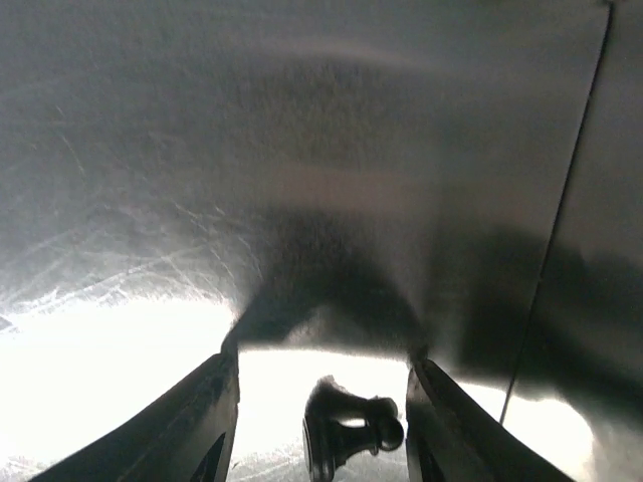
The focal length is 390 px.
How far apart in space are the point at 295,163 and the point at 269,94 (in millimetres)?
14

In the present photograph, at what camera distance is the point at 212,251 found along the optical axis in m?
0.09

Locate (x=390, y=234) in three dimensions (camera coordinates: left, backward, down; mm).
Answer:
(-15, -87, -1)

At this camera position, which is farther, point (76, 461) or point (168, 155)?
point (168, 155)

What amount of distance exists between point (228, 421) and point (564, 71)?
0.328ft

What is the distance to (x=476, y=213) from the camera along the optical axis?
0.09 meters

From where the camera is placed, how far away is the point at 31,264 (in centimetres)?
8.8

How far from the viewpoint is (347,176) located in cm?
8.3

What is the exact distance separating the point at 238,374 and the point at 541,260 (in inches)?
2.96

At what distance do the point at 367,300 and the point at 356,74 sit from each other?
4.9 centimetres

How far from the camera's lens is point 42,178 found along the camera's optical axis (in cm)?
8.2

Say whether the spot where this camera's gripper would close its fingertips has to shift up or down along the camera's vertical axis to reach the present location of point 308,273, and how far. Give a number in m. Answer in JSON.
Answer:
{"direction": "up", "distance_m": 0.025}

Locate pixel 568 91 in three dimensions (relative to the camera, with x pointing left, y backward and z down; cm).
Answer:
(-4.9, -7.8, -2.9)

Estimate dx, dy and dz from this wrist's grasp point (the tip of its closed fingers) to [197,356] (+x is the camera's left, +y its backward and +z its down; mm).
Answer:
(32, 0, -4)

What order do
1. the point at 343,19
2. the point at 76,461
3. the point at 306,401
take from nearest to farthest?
the point at 76,461 < the point at 343,19 < the point at 306,401

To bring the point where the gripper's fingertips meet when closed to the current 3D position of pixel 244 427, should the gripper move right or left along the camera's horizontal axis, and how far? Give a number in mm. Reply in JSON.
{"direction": "left", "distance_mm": 21}

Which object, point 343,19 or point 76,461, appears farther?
point 343,19

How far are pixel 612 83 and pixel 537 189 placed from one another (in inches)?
0.90

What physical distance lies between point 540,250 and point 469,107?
0.117 ft

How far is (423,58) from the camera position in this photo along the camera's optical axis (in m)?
0.08

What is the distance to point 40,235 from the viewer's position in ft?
0.28

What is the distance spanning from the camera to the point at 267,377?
0.10 meters

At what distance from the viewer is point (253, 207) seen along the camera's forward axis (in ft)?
0.28

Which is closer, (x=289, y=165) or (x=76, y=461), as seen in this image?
(x=76, y=461)

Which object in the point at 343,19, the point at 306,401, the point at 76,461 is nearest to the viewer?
the point at 76,461

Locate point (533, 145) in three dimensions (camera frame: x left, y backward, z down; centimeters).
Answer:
(-4.4, -8.1, -2.0)

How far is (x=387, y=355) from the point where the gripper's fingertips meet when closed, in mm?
15
